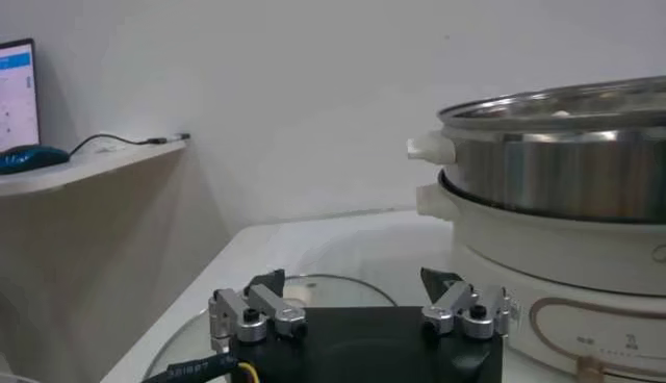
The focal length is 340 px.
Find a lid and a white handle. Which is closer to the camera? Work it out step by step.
Lid: pixel (315, 290), depth ≈ 45.7 cm
White handle: pixel (431, 148), depth ≈ 32.4 cm
Depths: 32.4 < 45.7
Closer to the camera: white handle
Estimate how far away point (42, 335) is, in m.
0.930
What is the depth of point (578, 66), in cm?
60.1
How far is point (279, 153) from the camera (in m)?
0.713
